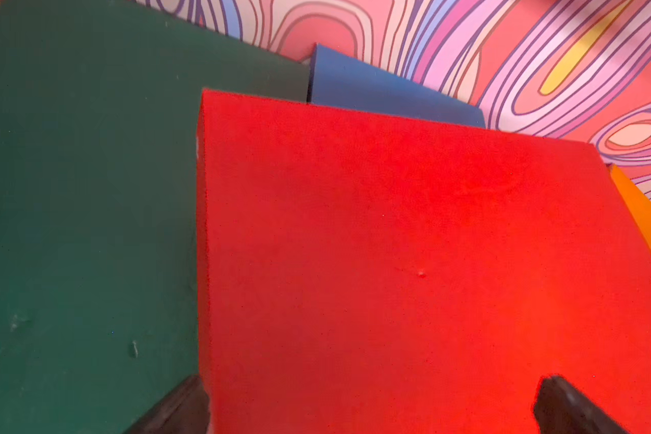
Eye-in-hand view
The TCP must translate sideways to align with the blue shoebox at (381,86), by 16mm to the right.
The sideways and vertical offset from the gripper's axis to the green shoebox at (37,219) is 212mm to the left and 20mm down.
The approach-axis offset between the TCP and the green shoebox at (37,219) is 128mm.
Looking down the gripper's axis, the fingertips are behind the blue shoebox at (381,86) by 385mm.
